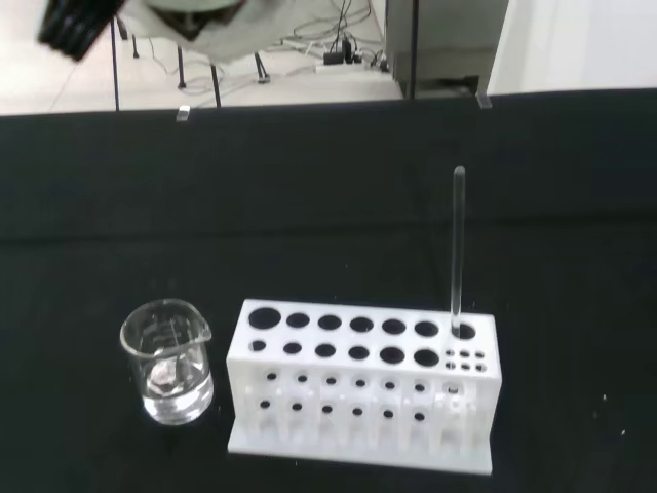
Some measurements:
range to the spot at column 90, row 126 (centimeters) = 100.4
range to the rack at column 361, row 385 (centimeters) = 53.6
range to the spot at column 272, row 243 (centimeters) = 78.0
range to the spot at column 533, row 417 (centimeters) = 58.5
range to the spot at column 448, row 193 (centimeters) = 85.3
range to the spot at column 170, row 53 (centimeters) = 304.7
